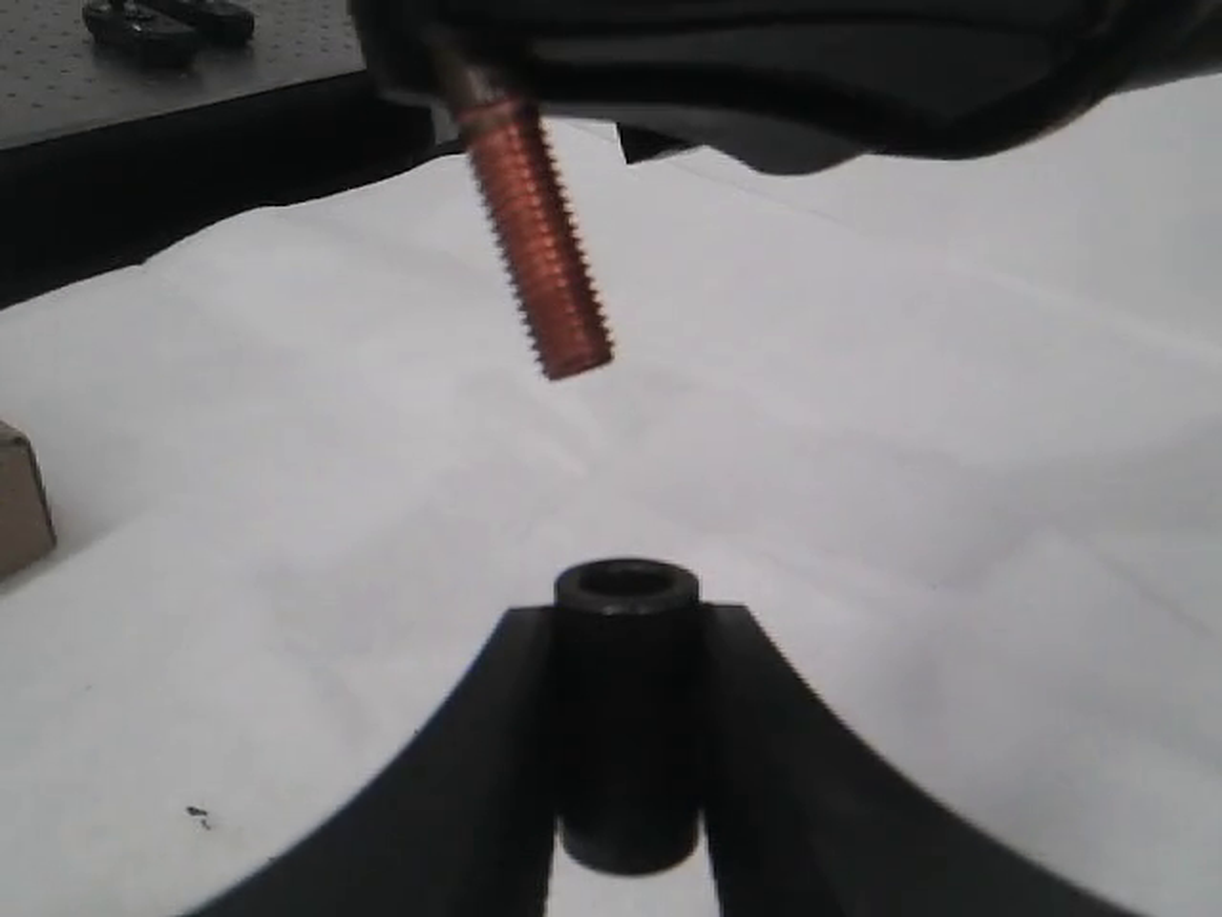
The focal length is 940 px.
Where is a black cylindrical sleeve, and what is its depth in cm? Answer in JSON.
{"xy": [625, 721], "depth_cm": 10.7}
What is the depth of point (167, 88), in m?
0.600
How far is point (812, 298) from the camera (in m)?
0.589
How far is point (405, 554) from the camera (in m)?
0.364
